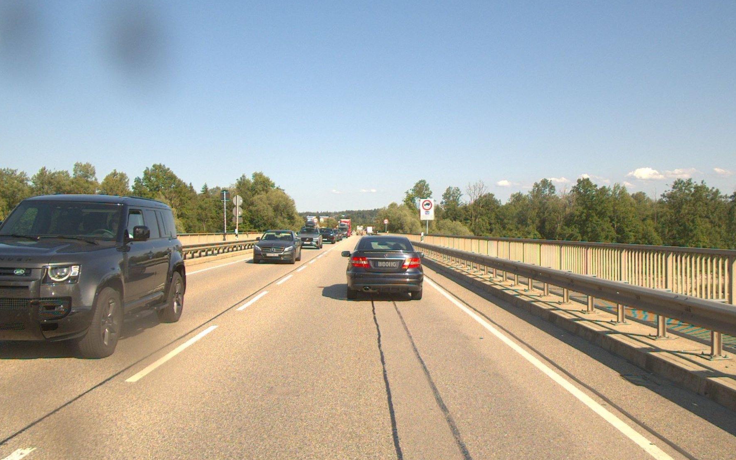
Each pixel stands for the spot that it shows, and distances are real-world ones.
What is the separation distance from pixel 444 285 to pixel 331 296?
441 centimetres

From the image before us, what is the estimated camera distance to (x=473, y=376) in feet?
22.9

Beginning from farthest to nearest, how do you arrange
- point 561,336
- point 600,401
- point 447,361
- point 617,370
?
point 561,336
point 447,361
point 617,370
point 600,401

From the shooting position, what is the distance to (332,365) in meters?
7.51

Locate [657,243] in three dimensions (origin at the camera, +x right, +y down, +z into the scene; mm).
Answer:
(4837, 222, 11080)

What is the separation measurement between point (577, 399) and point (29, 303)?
5.93 m

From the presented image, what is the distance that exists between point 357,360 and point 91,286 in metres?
3.19

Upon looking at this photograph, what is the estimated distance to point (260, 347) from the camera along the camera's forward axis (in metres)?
8.72

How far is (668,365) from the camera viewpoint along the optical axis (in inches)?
282

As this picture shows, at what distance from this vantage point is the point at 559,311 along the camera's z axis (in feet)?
37.2

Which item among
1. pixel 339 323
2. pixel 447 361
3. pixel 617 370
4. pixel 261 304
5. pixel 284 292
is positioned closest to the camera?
pixel 617 370

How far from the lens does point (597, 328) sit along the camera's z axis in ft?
30.9

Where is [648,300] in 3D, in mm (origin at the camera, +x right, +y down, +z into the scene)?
(3517, 845, 8308)

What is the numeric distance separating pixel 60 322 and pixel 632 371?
655 centimetres

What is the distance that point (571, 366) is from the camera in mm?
7559

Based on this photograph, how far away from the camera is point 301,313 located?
12128 millimetres

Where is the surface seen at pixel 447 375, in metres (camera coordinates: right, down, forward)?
(0.84, 1.47, 7.05)

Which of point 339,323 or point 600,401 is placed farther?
point 339,323

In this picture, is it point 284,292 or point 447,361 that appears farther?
point 284,292

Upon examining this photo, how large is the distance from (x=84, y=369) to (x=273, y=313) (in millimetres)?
5041

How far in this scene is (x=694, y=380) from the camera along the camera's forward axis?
6564 millimetres

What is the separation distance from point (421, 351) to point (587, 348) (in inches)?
87.8

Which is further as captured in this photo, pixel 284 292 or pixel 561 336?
pixel 284 292
